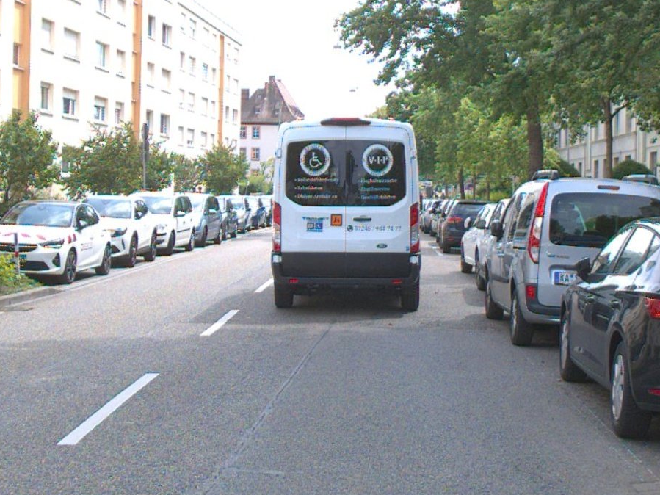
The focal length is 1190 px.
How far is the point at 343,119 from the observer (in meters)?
15.0

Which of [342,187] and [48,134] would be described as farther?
[48,134]

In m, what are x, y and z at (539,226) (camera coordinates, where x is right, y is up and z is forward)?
(2.23, 0.22, 12.63)

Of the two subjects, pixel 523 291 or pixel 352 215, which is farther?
pixel 352 215

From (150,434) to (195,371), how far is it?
2.81 meters

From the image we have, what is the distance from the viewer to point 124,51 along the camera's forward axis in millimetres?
66215

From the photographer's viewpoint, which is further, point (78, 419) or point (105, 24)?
point (105, 24)

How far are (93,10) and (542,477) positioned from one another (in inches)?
2249

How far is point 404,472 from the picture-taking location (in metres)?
6.50

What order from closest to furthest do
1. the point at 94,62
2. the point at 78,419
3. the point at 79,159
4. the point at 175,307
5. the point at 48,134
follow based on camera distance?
the point at 78,419 → the point at 175,307 → the point at 48,134 → the point at 79,159 → the point at 94,62

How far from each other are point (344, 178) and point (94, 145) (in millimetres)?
41446

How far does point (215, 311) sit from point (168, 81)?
63.1 metres

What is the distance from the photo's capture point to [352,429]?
764cm

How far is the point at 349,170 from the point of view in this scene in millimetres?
15091

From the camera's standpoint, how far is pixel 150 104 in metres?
72.3

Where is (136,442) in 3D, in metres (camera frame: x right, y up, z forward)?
(-1.17, -1.13, 7.22)

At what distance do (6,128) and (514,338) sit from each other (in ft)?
116

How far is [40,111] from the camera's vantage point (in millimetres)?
53230

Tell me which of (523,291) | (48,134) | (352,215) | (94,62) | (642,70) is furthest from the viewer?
(94,62)

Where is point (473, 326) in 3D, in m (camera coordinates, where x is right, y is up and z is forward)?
(1.74, -0.91, 14.43)

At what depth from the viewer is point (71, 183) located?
5353 cm

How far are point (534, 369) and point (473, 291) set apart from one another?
8.60 m

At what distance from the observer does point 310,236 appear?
15.0 metres
